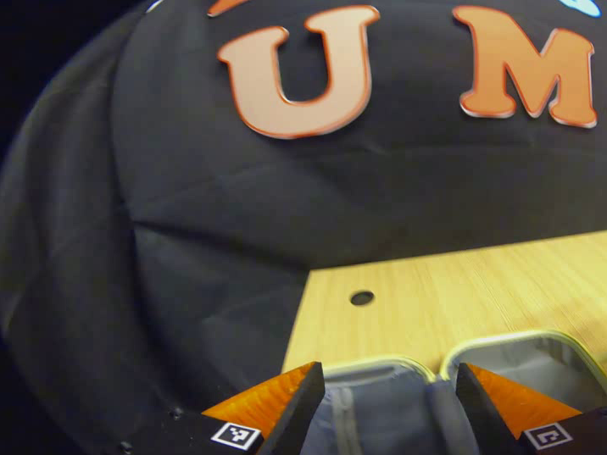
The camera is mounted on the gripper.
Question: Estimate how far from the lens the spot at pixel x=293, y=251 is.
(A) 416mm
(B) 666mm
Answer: B

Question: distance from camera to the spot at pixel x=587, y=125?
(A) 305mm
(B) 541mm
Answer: A

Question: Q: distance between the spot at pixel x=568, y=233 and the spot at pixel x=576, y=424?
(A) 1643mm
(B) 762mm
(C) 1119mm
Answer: B

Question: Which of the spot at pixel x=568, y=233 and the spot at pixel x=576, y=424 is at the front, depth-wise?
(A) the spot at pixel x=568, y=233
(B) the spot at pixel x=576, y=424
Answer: B

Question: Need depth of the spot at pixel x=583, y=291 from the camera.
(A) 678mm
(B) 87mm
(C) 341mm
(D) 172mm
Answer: C

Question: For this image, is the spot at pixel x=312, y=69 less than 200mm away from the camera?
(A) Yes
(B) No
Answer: B

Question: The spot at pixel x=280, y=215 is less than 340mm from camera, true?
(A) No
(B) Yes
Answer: A

